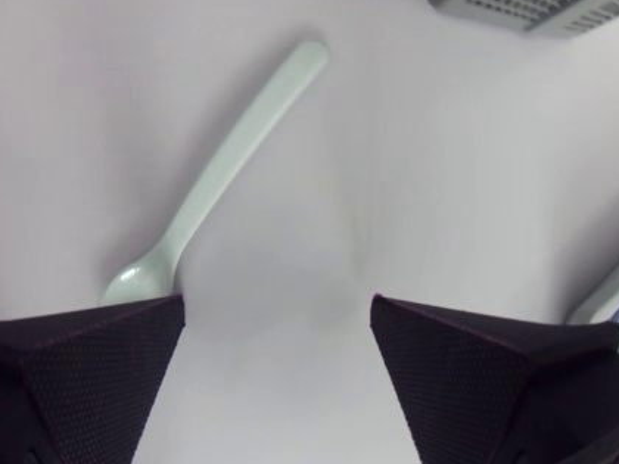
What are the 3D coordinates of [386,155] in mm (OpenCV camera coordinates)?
(30, -29, 125)

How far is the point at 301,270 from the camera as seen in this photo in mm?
120

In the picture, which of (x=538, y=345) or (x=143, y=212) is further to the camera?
(x=143, y=212)

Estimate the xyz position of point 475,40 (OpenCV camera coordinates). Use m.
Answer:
(0.086, -0.094, 0.134)

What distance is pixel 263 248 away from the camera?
0.385 feet

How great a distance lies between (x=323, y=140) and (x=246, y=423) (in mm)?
115

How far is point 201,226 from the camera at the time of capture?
0.370 ft

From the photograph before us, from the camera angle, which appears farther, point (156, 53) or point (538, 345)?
point (156, 53)

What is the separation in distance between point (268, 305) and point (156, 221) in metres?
0.050

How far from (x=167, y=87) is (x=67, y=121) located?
44 millimetres

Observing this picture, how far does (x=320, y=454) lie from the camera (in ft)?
0.412

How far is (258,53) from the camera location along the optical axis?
114 millimetres

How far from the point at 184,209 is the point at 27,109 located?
0.086 meters

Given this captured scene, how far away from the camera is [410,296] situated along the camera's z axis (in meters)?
0.130

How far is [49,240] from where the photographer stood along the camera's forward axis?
0.101 metres

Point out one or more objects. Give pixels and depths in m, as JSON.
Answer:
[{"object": "pale green utensil", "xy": [236, 155], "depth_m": 0.114}]

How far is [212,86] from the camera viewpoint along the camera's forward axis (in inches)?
4.39

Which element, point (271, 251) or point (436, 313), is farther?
point (271, 251)
